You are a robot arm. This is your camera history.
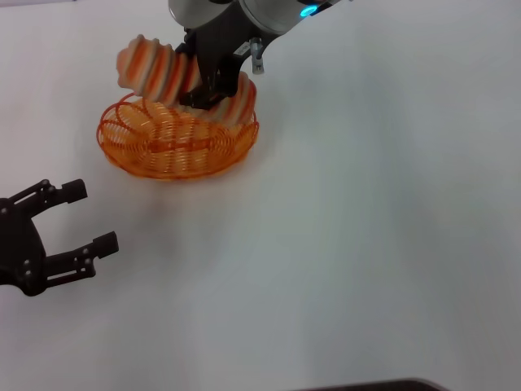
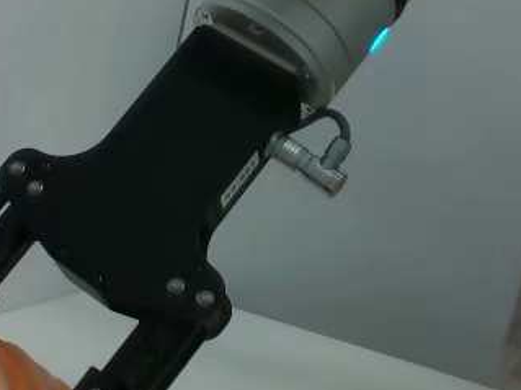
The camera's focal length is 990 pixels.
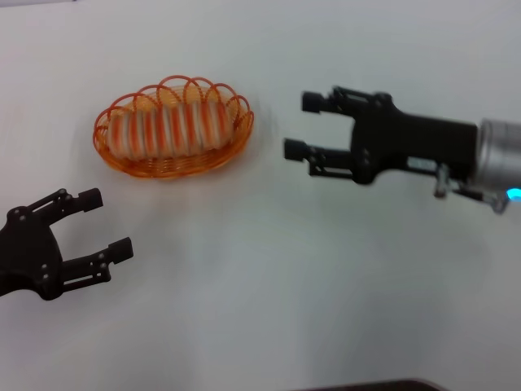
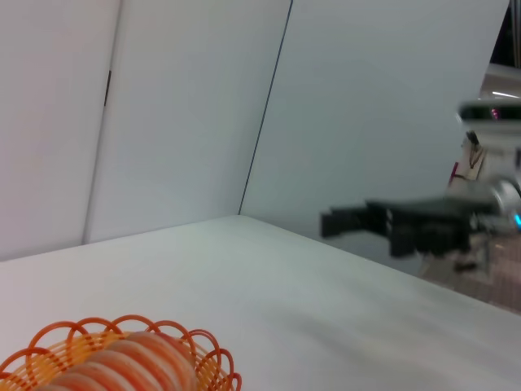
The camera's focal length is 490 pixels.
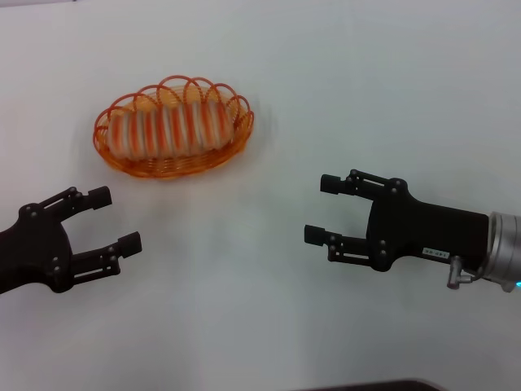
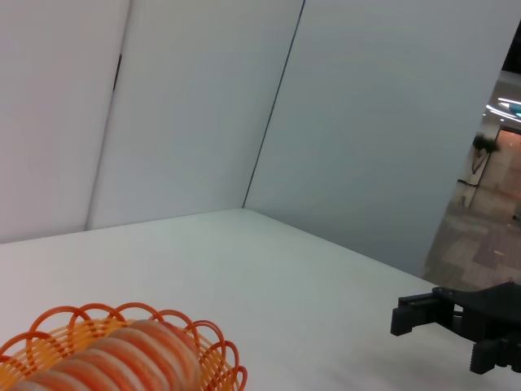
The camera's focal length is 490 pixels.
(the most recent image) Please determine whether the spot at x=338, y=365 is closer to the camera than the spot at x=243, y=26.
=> yes
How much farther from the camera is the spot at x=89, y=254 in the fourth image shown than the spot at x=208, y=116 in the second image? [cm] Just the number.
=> 33.1
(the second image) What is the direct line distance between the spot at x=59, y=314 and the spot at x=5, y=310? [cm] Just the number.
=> 4.7
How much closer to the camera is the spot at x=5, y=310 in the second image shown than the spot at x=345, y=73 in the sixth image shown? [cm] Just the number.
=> 13.1
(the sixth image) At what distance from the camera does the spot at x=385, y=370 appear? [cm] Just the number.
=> 49.8
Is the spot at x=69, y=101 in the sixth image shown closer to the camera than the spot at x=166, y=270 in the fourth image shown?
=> yes
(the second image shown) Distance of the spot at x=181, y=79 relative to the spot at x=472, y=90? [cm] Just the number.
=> 71.8
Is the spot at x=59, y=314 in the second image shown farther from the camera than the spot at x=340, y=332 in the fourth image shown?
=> yes
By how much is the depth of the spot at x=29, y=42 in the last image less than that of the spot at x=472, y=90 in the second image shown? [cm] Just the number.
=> 49.0
